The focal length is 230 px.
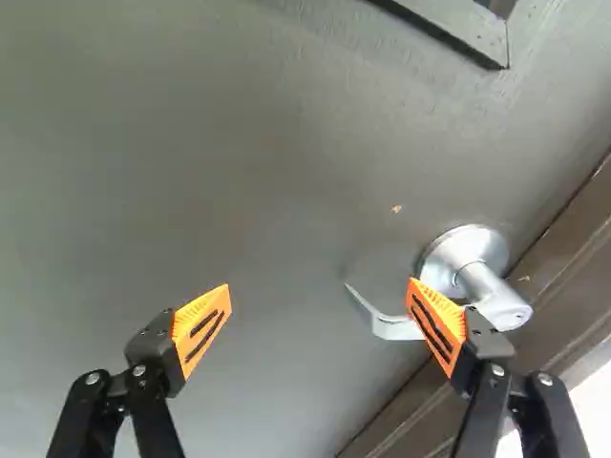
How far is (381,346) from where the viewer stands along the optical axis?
28.5cm

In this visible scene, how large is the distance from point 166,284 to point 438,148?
259 mm

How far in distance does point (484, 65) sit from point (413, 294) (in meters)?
0.166

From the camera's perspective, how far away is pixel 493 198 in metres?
0.201

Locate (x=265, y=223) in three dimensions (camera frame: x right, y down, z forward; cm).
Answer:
(-4.0, -1.2, 19.0)

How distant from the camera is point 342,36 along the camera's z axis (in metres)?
0.138

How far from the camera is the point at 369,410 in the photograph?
0.365 m

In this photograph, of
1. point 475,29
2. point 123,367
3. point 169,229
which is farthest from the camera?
point 123,367

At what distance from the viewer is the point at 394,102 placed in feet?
0.520

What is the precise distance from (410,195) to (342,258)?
0.264 ft

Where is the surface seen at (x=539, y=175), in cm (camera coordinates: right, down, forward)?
(19.5, -5.5, 19.4)

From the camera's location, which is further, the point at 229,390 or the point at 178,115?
the point at 229,390

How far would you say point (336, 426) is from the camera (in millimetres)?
378

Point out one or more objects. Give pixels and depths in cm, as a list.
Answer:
- silvery handle (469, 263): 21.0 cm

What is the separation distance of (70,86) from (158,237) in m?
0.108

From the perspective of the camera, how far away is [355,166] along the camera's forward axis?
0.177m

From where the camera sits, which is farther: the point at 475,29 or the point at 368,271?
the point at 368,271

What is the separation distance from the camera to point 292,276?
21.8 centimetres
